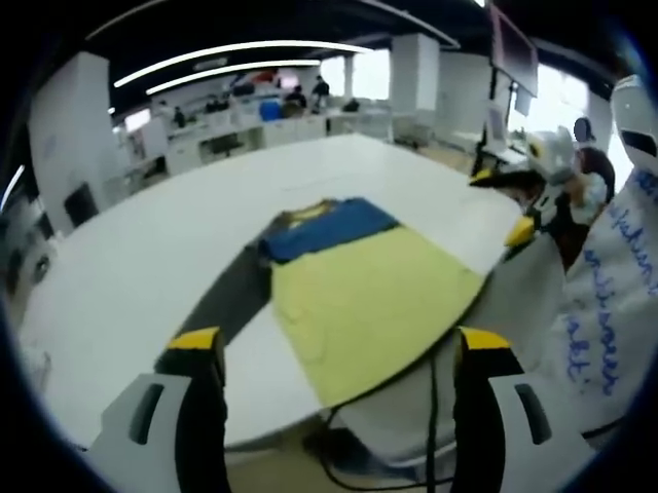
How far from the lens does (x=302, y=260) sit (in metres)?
0.421

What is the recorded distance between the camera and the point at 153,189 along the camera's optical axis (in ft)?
2.536

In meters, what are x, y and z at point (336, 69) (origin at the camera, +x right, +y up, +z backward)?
(-0.035, 5.044, -5.001)

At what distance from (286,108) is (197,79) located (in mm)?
4669

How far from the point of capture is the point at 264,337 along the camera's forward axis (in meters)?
0.291

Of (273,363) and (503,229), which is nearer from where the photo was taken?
(273,363)

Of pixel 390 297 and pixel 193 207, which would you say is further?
pixel 193 207

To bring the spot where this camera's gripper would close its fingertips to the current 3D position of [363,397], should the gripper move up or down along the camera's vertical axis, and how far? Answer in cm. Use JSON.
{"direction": "down", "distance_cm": 15.0}

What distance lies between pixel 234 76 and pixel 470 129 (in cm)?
628.7

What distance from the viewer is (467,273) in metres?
0.385

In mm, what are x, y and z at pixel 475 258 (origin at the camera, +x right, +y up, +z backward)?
(313, -41, -425)

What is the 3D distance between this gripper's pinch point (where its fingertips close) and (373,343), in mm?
196

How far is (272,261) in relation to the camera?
0.414 metres

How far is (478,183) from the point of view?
1.039 feet

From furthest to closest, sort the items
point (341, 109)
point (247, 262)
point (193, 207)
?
point (341, 109) → point (193, 207) → point (247, 262)

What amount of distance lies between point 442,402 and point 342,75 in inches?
272.93

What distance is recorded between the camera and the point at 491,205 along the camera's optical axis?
62.7 centimetres

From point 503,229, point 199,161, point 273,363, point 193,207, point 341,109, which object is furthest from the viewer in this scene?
point 341,109

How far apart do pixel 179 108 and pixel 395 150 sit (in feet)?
21.352

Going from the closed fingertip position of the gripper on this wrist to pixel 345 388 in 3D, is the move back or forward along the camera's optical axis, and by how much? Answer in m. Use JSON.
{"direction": "forward", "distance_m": 0.107}

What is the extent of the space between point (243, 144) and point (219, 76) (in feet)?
12.554

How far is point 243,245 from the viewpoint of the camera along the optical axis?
45.6cm

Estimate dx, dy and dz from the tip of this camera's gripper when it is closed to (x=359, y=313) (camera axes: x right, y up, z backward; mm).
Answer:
(36, -65, -203)

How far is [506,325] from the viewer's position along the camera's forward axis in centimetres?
28.3

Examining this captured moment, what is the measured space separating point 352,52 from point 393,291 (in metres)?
6.620

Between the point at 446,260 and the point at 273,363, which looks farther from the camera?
the point at 446,260

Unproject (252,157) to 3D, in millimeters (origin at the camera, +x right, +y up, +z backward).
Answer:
(-433, 419, -993)
